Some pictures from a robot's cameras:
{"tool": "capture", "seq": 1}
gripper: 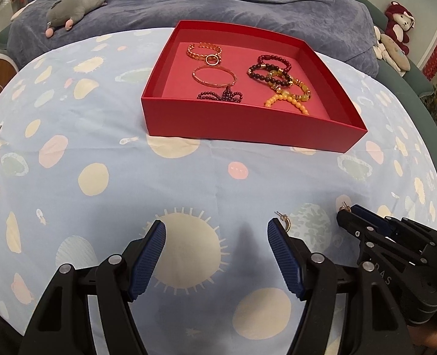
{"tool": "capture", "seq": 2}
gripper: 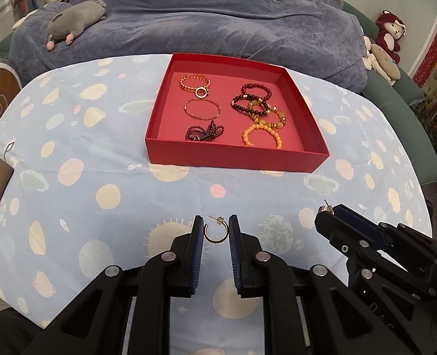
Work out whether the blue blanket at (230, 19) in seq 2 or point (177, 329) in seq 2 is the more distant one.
the blue blanket at (230, 19) in seq 2
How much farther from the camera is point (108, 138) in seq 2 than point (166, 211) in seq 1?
9.4 cm
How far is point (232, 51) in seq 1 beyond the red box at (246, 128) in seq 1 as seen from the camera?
11.2 cm
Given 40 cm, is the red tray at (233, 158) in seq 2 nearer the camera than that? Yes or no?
yes
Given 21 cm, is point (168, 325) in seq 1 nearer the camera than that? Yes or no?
yes
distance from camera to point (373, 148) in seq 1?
22.6 cm
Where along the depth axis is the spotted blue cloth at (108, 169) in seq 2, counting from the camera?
21.9 cm
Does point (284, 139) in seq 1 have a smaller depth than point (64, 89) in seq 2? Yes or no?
yes
